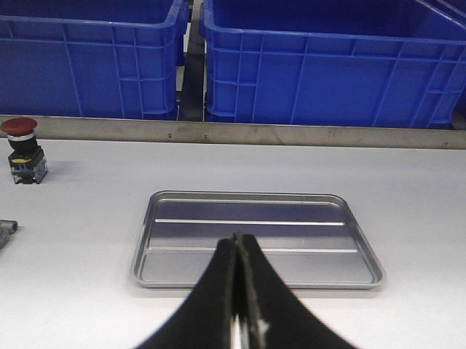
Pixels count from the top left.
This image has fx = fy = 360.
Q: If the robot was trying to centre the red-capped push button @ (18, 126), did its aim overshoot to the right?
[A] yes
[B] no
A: [A]
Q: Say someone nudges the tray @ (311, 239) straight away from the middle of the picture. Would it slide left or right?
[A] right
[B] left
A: [A]
